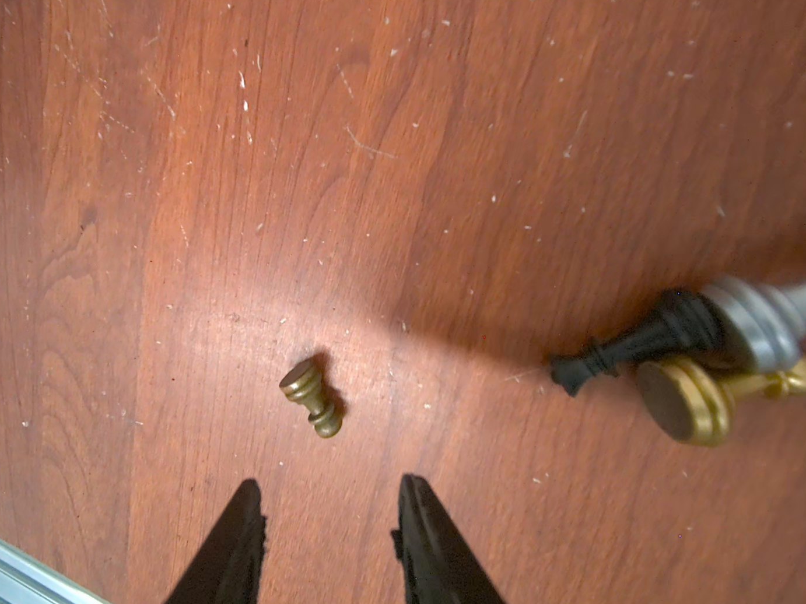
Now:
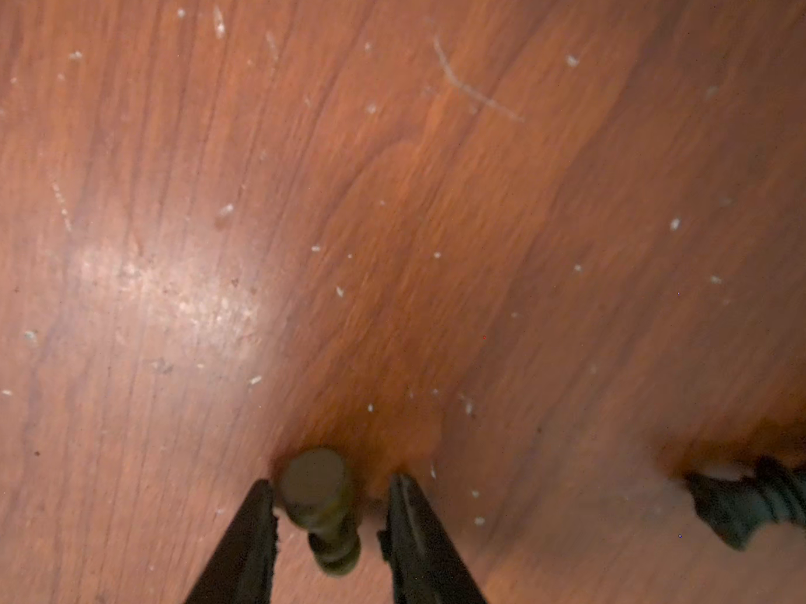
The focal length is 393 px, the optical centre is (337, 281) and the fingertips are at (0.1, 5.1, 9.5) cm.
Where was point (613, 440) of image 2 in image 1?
[497, 338]
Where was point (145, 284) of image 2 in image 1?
[224, 271]
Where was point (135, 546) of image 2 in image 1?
[225, 440]
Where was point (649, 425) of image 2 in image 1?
[517, 325]
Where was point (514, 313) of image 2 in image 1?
[416, 263]
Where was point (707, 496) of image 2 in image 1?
[553, 367]
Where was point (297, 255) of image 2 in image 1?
[297, 245]
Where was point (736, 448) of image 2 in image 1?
[579, 335]
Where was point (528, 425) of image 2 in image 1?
[441, 333]
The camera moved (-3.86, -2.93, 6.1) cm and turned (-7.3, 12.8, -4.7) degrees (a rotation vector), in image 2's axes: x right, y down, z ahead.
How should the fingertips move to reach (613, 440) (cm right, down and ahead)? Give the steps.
Same point in image 1: (497, 338)
Lens distortion: small
With the camera's turn undone = (497, 338) rotated by (7.3, -12.8, 4.7) degrees = (398, 294)
Shift in x = 398 - 613 = -215 px
Pixels from centre = 398 - 337 = 61 px
Depth = (focal length * move right - pixels from centre * move ahead) / shift = (393 * (-3.86) - 61 * 6.1) / (-215) = (-1516.98 - 372.1) / (-215) = -1889.08 / (-215) = 8.8 cm
Right of the camera ~ 6.2 cm
Down from the camera ~ 3.3 cm
From the fingertips = (right, down, depth) - fingertips = (6.2, 3.3, 8.8) - (0.1, 5.1, 9.5) = (6.1, -1.8, -0.7) cm
Between the fingers? no
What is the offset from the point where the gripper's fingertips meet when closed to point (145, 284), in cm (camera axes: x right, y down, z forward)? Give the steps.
Same point in image 1: (224, 271)
Lens distortion: small
With the camera's turn undone = (224, 271) rotated by (7.3, -12.8, 4.7) degrees = (122, 203)
Shift in y = 203 - 284 = -81 px
Pixels from centre = 203 - 281 = -78 px
Depth = (focal length * move down - pixels from centre * move ahead) / shift = (393 * (-2.93) - (-78) * 6.1) / (-81) = (-1151.49 - (-475.8)) / (-81) = -675.69 / (-81) = 8.3 cm
Right of the camera = (x - centre x) * depth / focal length = (145 - 337) * 8.3 / 393 = -4.1 cm
Down from the camera = (y - centre y) * depth / focal length = (284 - 281) * 8.3 / 393 = 0.1 cm
From the fingertips = (right, down, depth) - fingertips = (-4.1, 0.1, 8.3) - (0.1, 5.1, 9.5) = (-4.2, -5.0, -1.2) cm
Between the fingers? no
